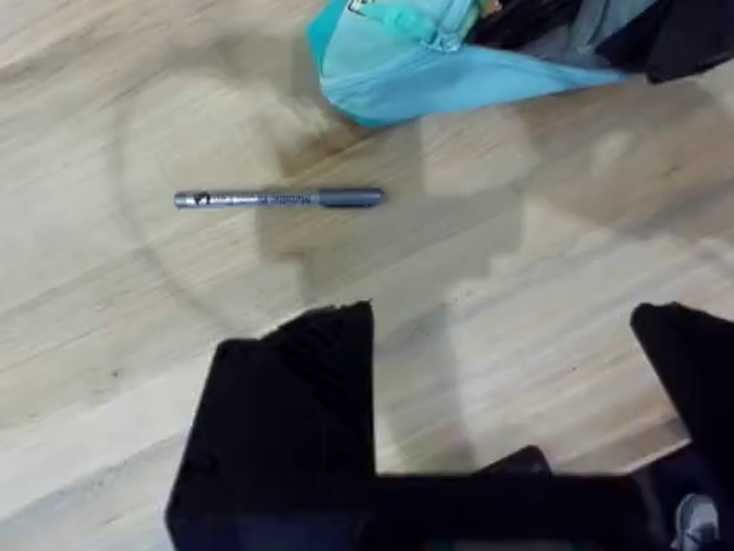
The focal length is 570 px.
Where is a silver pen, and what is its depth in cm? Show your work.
Position in the image: (346, 198)
Edge pixels: (174, 199), (384, 197)
Apparent size = √((384 - 174)² + (199 - 197)²) = 210 px
True size ≈ 14.4 cm
Depth = focal length · true size / apparent size = 570 · 14.4 / 210 = 39.1 cm
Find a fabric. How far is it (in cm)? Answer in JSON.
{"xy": [402, 72], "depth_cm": 30.8}
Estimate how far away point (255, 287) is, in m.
0.417
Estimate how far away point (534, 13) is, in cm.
36.4
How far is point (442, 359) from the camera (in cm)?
45.2
